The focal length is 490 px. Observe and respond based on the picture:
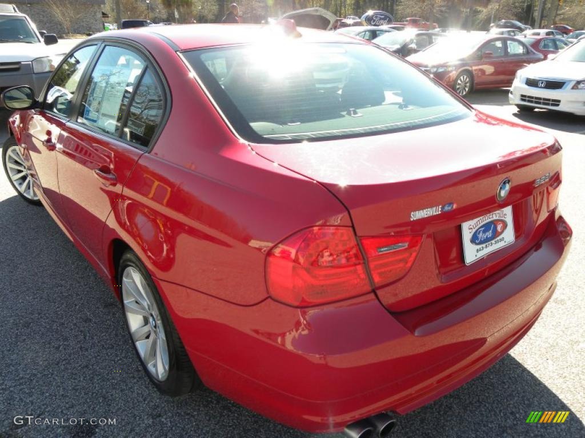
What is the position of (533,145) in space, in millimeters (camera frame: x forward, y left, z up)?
(2025, -993, 302)

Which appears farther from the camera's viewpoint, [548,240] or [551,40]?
[551,40]

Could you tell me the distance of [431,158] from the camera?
69.5 inches

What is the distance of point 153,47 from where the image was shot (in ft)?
7.66

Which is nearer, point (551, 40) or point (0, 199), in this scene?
point (0, 199)

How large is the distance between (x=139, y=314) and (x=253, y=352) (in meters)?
0.99

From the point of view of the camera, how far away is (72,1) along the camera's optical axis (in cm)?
4484

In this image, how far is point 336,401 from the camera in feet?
5.05

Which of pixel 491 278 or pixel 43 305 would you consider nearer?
pixel 491 278

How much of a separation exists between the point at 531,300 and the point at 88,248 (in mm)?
2345

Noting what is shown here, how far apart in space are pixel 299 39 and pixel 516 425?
2.19m

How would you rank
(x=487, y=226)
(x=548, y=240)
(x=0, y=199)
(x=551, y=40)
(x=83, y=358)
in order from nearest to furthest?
1. (x=487, y=226)
2. (x=548, y=240)
3. (x=83, y=358)
4. (x=0, y=199)
5. (x=551, y=40)

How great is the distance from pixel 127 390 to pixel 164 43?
168 centimetres

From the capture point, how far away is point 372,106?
7.72 ft

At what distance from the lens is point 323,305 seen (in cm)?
153

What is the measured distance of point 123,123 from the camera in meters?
2.41

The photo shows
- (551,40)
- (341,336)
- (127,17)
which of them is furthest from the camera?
(127,17)

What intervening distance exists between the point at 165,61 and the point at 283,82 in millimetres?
540

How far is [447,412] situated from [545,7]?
66.2m

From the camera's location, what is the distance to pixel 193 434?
6.95 ft

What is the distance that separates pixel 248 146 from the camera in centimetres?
183

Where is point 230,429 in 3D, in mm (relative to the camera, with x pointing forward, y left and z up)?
(2139, 269, -917)

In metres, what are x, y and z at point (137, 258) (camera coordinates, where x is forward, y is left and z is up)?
(2.20, 0.69, -0.18)
